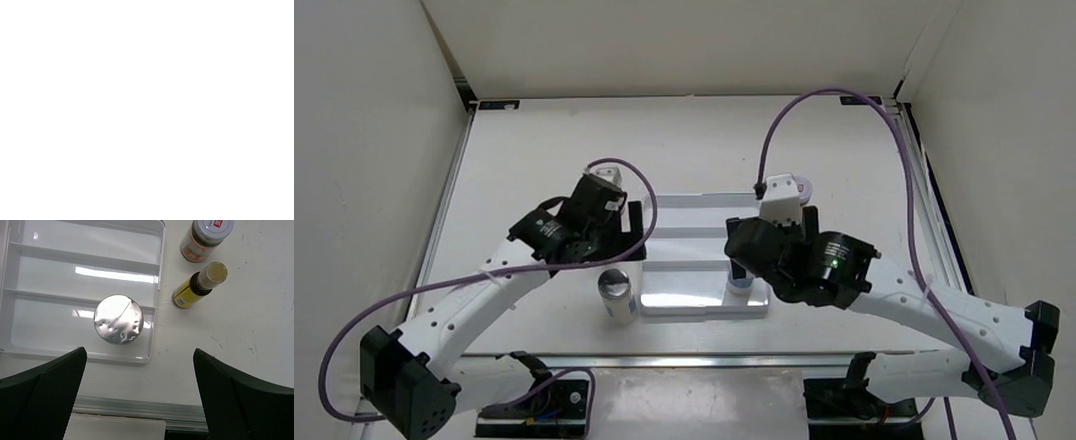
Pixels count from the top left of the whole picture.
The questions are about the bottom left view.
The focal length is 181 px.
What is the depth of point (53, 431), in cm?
9.9
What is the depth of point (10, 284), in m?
0.316
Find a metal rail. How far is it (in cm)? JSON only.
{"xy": [138, 408], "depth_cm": 35.9}
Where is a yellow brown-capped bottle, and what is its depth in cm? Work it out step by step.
Position in the image: (198, 286)
Opposite edges: (192, 276), (207, 294)
Span in pixels = √((207 − 192)² + (294 − 276)²) = 23 px
Real span ≈ 3.5 cm
Depth = focal length × real span / span in pixels = 181 × 3.5 / 23 = 27.5 cm
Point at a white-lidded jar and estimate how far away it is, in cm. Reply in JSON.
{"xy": [207, 235], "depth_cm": 28.1}
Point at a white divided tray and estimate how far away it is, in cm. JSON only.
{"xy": [87, 263], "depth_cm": 34.7}
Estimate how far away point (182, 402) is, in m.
0.366
